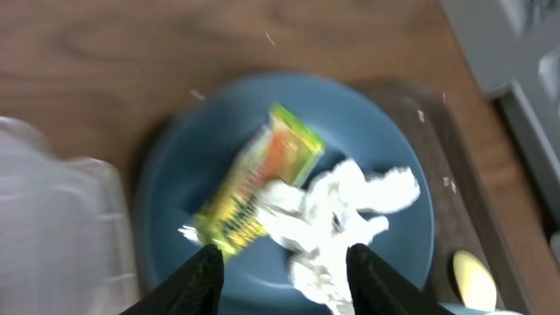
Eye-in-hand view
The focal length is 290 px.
Question: How would the fingertips need to move, in centimeters along the camera axes x forward, y left, z up, to reach the white tissue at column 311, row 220? Give x, y, z.
Answer: (12.0, -2.3, -1.3)

Question: Relative to the point where the closed fingertips meet, find the position of the yellow-green snack wrapper along the camera axes x forward, y left, z up. Give the answer in centimeters.
Answer: (13.7, 0.0, 3.6)

